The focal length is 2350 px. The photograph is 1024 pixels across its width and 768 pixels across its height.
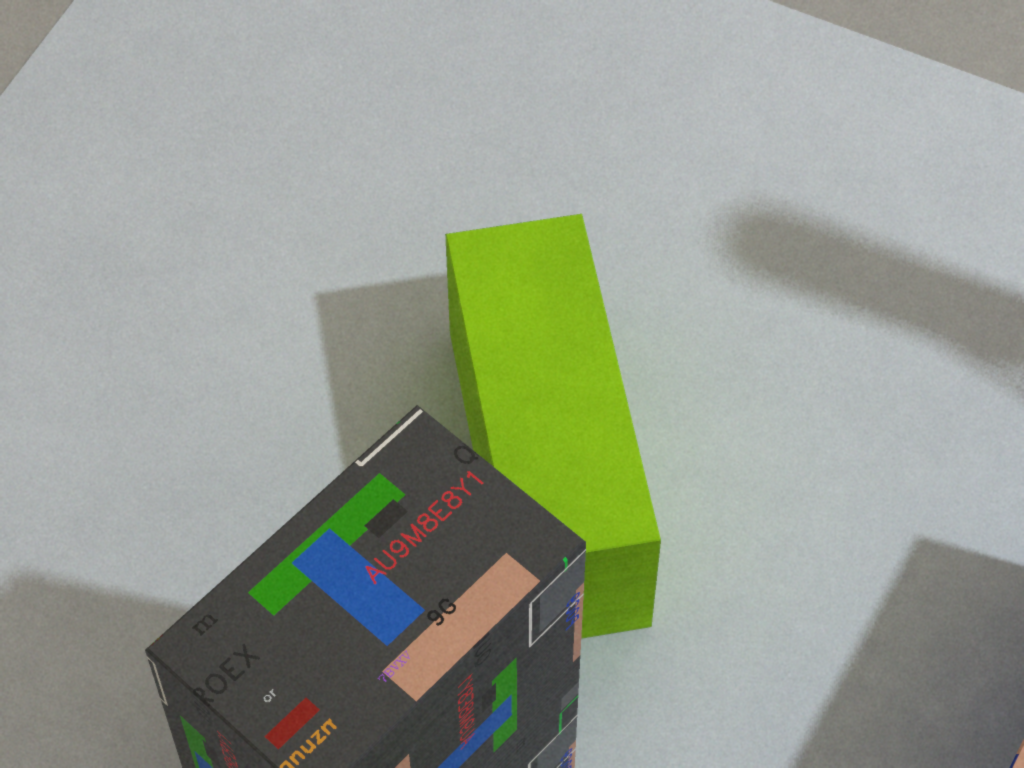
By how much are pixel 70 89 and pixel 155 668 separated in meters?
0.36

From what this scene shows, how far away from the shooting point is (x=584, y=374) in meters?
0.76

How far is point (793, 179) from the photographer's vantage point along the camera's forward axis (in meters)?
0.88

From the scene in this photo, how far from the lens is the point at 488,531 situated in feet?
2.01

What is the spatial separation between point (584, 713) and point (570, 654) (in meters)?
0.10

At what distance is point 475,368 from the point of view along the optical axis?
759 mm

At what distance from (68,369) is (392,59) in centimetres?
17.9

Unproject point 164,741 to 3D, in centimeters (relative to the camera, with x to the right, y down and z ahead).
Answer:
(-11.2, 11.5, 75.8)

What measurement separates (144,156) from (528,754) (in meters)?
0.31

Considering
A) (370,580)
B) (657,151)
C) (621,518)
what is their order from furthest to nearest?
(657,151), (621,518), (370,580)

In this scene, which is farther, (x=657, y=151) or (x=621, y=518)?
(x=657, y=151)

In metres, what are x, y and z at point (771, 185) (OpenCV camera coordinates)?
(0.097, -0.074, 0.874)

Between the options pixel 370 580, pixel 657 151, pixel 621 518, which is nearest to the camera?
pixel 370 580

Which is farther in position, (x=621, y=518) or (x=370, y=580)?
(x=621, y=518)

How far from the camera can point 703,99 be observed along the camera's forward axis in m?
0.90

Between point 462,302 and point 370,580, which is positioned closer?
point 370,580

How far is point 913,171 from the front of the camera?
0.88 meters

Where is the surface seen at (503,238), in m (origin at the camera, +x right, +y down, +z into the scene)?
(-0.003, -0.049, 0.786)

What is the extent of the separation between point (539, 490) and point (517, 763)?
0.09m

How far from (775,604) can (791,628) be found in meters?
0.01

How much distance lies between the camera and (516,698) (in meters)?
0.65

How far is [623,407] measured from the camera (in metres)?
0.75

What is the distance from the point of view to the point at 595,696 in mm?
766
